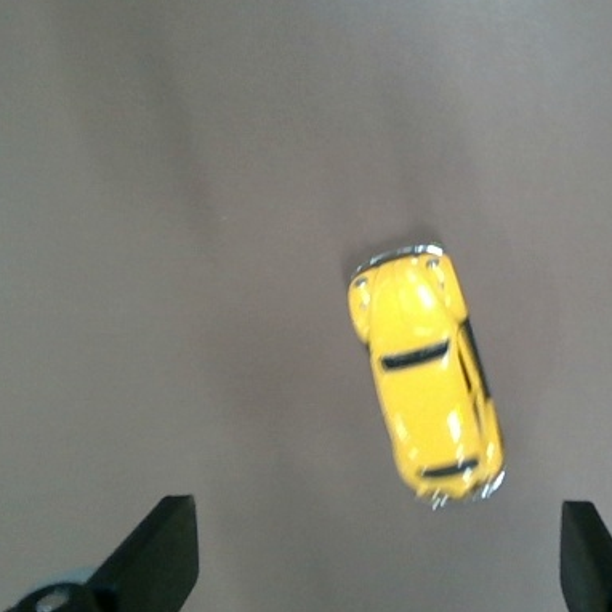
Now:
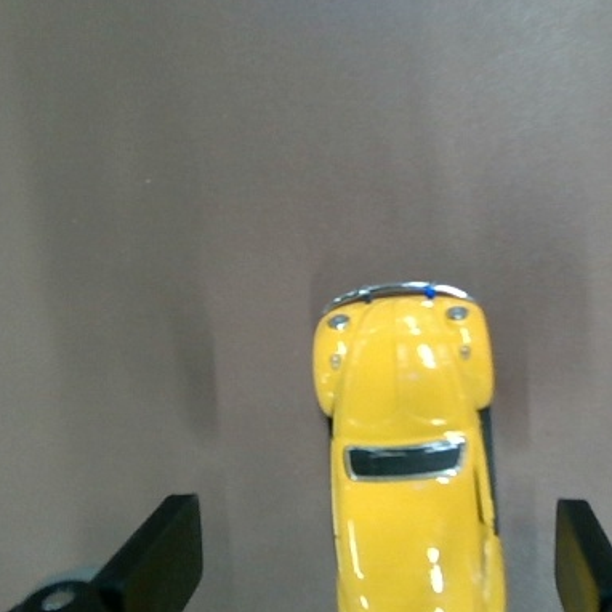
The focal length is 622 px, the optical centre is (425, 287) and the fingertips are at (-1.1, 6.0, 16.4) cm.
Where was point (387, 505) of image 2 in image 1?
[410, 387]
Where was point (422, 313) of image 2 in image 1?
[412, 266]
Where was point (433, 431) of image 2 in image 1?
[429, 336]
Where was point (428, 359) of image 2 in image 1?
[419, 293]
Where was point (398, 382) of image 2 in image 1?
[402, 310]
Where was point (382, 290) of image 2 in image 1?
[386, 257]
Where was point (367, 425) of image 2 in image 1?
[389, 340]
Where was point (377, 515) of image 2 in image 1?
[405, 393]
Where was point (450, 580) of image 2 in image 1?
[460, 428]
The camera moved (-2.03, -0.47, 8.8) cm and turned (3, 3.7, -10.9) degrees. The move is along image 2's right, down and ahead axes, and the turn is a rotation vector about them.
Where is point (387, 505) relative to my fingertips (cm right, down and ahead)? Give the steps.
Same point in image 1: (410, 387)
Lens distortion: small
Corrected for the turn = (410, 387) rotated by (-3, -3.7, 10.9) degrees = (348, 413)
Disparity in y = 413 - 505 = -92 px
Pixels from centre = 413 - 287 = 126 px
Depth = (focal length * move down - pixels from centre * move ahead) / disparity = (622 * (-0.47) - 126 * 8.8) / (-92) = (-292.34 - 1108.8) / (-92) = -1401.14 / (-92) = 15.2 cm
Right of the camera = (x - centre x) * depth / focal length = (387 - 425) * 15.2 / 622 = -0.9 cm
Down from the camera = (y - centre y) * depth / focal length = (505 - 287) * 15.2 / 622 = 5.3 cm
From the fingertips = (right, down, depth) - fingertips = (-0.9, 5.3, 15.2) - (-1.1, 6.0, 16.4) = (0.2, -0.7, -1.2) cm
Between the fingers? yes
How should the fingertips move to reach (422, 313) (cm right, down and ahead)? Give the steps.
Same point in image 1: (412, 266)
Lens distortion: small
Corrected for the turn = (412, 266) rotated by (-3, -3.7, 10.9) degrees = (373, 292)
Disparity in x = 373 - 422 = -49 px
Pixels from centre = 373 - 425 = -52 px
Depth = (focal length * move right - pixels from centre * move ahead) / disparity = (622 * (-2.03) - (-52) * 8.8) / (-49) = (-1262.66 - (-457.6)) / (-49) = -805.06 / (-49) = 16.4 cm
Right of the camera = (x - centre x) * depth / focal length = (422 - 425) * 16.4 / 622 = -0.1 cm
Down from the camera = (y - centre y) * depth / focal length = (313 - 287) * 16.4 / 622 = 0.7 cm
From the fingertips = (right, down, depth) - fingertips = (-0.1, 0.7, 16.4) - (-1.1, 6.0, 16.4) = (1.0, -5.3, 0.0) cm
Between the fingers? no
